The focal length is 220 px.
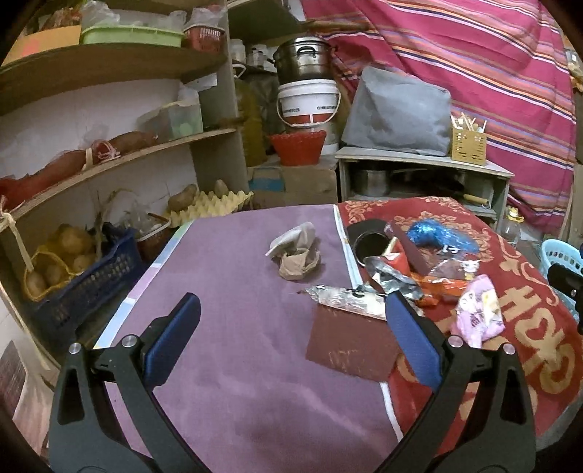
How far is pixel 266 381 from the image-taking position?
0.178 m

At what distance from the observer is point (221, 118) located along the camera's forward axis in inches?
29.54

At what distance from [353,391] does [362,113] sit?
39.78 inches

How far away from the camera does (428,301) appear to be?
0.216 meters

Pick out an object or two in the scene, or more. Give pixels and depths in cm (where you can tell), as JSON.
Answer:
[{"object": "creased silver foil wrapper", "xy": [346, 298], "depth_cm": 18.0}, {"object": "black ring-shaped lid", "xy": [366, 238]}, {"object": "purple cloth", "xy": [226, 277], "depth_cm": 33.1}, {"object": "dark red-brown rectangular sheet", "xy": [350, 349], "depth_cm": 17.6}]

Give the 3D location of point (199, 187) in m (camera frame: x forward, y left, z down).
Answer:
(0.953, 0.416, -0.200)

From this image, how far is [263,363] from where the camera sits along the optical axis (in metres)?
0.197

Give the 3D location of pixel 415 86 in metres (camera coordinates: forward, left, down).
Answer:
(0.654, -0.494, -0.577)

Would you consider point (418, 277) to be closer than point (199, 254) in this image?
Yes

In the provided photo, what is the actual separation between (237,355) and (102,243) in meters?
0.550

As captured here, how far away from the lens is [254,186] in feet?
2.873

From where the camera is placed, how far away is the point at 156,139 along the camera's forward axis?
0.493m

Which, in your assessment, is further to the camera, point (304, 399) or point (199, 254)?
point (199, 254)

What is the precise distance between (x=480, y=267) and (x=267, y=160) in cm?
95.9

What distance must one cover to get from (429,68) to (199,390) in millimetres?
1370

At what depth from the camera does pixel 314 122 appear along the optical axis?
93.3 cm

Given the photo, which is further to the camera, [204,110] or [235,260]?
[204,110]

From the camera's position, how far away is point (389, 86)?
2.333 feet
